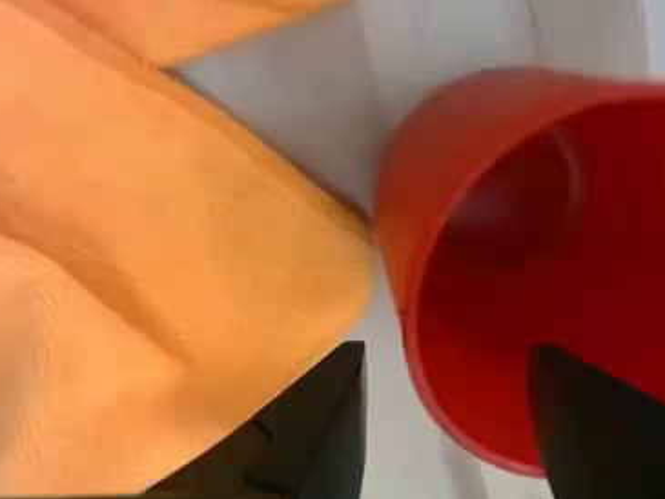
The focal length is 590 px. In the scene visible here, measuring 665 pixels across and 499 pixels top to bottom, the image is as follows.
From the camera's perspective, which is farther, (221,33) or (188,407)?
(188,407)

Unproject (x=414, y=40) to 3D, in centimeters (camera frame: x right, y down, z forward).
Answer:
(2.5, -6.2, 17.6)

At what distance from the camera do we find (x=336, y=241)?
189mm

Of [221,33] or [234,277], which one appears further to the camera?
[234,277]

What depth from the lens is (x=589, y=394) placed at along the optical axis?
0.266 feet

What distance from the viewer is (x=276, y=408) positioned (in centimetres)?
7.8

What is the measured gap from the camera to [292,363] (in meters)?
0.203

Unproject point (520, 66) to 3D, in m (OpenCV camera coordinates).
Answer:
(0.057, -0.056, 0.176)

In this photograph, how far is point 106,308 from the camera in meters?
0.186

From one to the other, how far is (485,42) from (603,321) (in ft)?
0.295

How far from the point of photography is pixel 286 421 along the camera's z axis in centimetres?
7.4

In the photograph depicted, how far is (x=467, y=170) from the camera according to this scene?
4.29 inches

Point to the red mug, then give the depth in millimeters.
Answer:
[609,243], 173 millimeters

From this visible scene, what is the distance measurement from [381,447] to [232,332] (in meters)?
0.076

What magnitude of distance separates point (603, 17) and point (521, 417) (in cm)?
12.5

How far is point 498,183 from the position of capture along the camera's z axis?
187 millimetres

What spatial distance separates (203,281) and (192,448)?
0.056 meters
